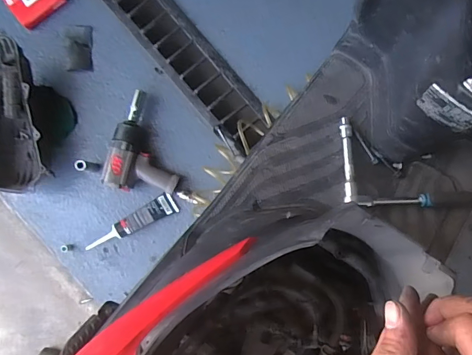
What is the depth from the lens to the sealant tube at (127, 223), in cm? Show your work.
Edges: (85, 247), (177, 203)
Real size across the view ≈ 25.6 cm
Apparent size = sqrt((177 - 85)^2 + (247 - 203)^2) = 102 px
Focal length ≈ 400 px
Distance from the camera = focal length * real size / apparent size = 400 * 25.6 / 102 = 100.4 cm
